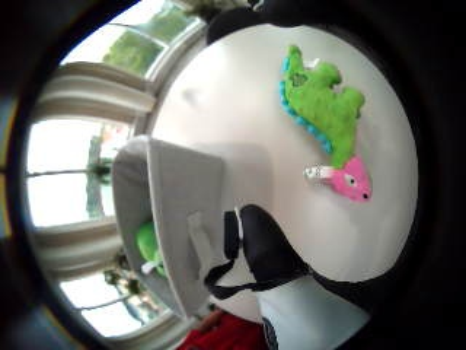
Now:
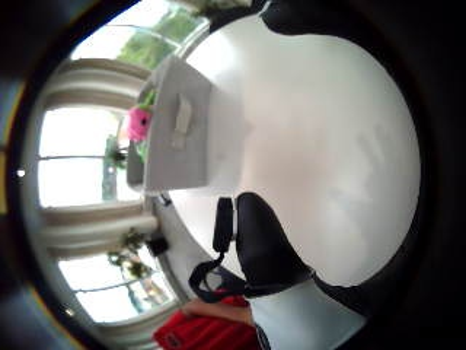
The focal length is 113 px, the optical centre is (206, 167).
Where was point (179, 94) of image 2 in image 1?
[197, 234]
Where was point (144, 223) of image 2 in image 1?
hidden
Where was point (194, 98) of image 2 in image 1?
[211, 219]
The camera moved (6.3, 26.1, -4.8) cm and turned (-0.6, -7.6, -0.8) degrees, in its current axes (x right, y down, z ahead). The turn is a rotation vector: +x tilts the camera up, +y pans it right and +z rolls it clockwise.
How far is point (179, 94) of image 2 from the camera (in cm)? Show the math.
Same point in image 1: (197, 234)
Lens distortion: too large to triangulate
Depth by eye ≈ 21.1 cm
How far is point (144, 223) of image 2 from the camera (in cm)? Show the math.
Same point in image 1: hidden, so can't triangulate
Depth by eye ≈ 202.1 cm
